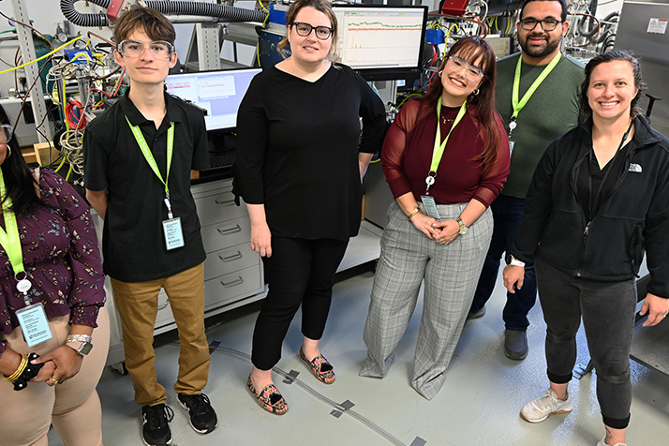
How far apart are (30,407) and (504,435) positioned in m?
1.70

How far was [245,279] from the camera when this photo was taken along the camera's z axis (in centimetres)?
256

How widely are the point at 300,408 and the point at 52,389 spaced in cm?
105

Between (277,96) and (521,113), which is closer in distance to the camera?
(277,96)

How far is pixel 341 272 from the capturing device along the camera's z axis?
3105 millimetres

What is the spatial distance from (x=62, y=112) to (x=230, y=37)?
3.79ft

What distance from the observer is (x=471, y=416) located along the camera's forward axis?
2182 millimetres

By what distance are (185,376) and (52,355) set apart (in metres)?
0.76

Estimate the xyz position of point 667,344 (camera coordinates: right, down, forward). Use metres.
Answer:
(1.49, 0.54, 2.31)

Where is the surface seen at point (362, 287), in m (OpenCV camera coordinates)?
(0.17, 0.38, 3.09)

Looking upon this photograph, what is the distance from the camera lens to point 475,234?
2000mm

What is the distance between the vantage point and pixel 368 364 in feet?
7.83

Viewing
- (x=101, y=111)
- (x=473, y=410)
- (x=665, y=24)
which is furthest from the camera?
(x=665, y=24)

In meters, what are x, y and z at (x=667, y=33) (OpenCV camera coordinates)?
(3.20, -1.83, 4.94)

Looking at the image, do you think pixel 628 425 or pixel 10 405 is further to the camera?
pixel 628 425

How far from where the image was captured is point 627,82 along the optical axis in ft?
4.93

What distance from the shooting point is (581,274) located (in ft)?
5.65

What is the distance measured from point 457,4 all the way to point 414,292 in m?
1.68

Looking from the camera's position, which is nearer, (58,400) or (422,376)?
(58,400)

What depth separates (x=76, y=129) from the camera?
6.23 ft

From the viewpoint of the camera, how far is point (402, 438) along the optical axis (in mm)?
2054

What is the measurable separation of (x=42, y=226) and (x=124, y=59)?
54cm

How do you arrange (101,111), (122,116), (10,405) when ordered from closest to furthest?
(10,405) < (122,116) < (101,111)
